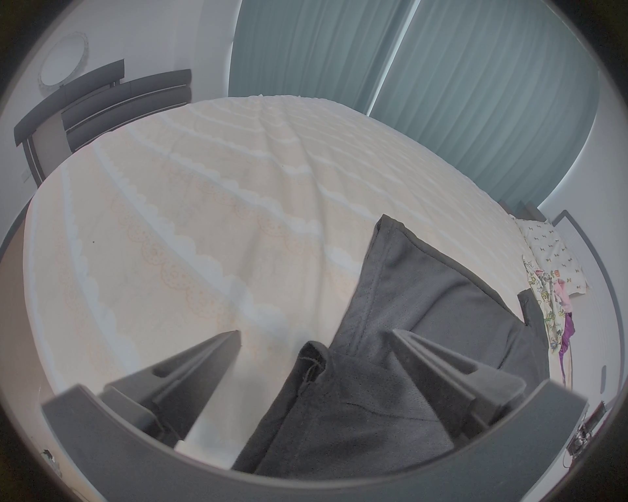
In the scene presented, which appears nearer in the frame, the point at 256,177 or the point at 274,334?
the point at 274,334

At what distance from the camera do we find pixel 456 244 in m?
0.221

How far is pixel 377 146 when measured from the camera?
0.401m

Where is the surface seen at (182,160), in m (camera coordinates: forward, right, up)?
(0.167, -0.167, 0.115)

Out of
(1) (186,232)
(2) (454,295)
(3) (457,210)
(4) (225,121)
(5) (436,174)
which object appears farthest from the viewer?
(5) (436,174)

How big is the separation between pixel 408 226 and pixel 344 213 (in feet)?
0.312

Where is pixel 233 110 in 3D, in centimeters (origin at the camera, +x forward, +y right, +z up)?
(32.9, -20.5, 35.7)

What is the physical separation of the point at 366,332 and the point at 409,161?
511 millimetres

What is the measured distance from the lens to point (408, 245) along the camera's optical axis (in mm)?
164

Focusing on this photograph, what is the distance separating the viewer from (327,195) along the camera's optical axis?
0.189 m

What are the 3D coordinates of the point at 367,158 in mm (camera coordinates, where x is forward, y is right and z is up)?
(313, 111, 191)

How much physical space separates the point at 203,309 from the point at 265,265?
50 millimetres

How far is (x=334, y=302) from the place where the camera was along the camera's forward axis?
0.385 ft

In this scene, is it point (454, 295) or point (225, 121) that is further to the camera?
point (225, 121)

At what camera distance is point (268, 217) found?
14.6 cm

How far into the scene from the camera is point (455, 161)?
1.045m

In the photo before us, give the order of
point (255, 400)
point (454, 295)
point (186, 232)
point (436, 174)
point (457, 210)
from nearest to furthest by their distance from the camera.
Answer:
1. point (255, 400)
2. point (186, 232)
3. point (454, 295)
4. point (457, 210)
5. point (436, 174)

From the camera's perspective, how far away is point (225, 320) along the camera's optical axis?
90 millimetres

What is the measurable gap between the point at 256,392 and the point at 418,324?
12.3 cm

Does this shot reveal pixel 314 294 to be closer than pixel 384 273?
Yes

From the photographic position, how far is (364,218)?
18.4cm

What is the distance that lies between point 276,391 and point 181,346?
5.9cm

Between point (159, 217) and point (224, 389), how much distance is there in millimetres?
142
